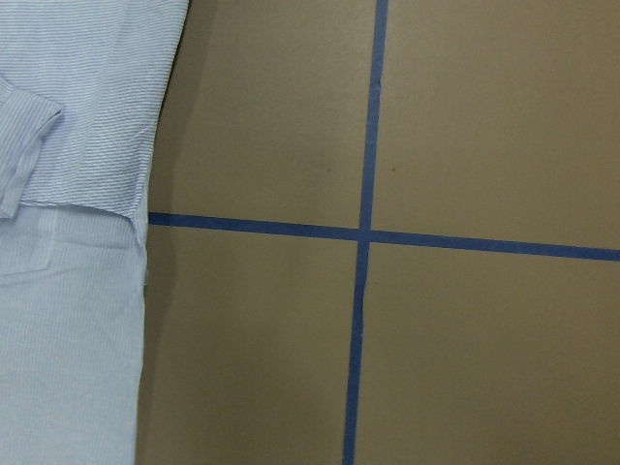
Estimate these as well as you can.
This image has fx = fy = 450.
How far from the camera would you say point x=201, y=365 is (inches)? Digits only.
14.1
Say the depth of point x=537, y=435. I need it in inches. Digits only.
14.6
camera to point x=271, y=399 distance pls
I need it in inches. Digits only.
14.1
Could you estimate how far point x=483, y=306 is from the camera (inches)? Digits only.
14.7
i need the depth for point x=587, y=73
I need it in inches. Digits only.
15.3
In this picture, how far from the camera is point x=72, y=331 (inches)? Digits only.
13.8
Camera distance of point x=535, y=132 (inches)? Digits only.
15.1
